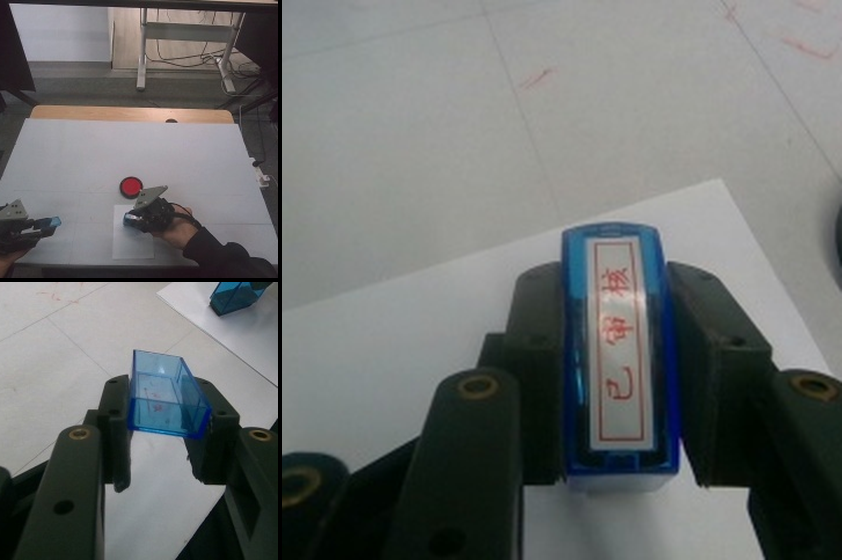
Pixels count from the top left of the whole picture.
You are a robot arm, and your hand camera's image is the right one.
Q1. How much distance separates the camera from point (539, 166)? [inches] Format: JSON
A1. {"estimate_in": 6.7}

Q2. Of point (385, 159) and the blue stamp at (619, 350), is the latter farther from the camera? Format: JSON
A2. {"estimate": false}

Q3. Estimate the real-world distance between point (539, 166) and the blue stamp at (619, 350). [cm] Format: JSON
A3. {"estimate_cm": 9.9}

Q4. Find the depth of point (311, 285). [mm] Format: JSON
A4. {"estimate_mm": 153}

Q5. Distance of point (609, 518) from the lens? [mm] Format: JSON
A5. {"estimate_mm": 124}

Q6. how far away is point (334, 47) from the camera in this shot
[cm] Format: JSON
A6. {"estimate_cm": 19.4}

